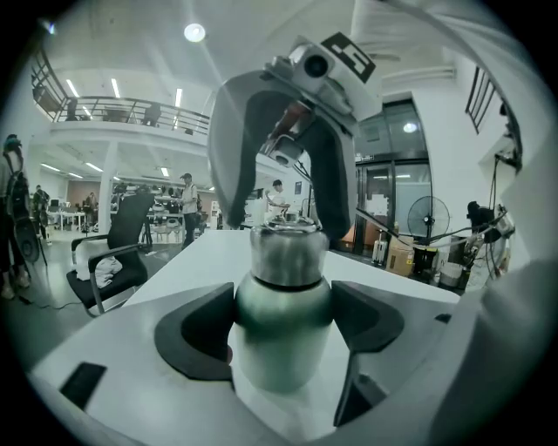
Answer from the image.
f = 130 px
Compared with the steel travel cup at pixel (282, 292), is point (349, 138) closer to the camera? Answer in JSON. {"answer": false}
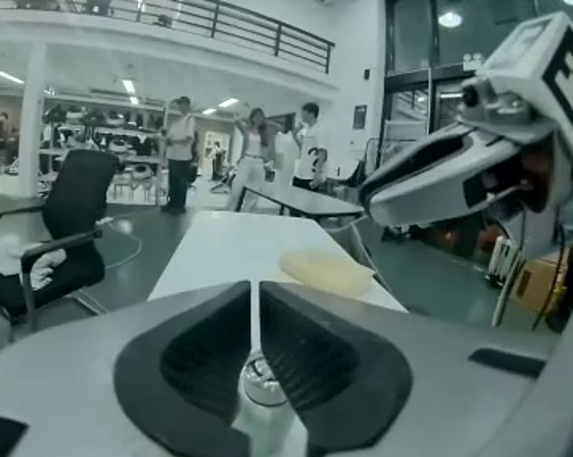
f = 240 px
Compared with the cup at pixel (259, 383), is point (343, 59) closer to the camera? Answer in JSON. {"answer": false}
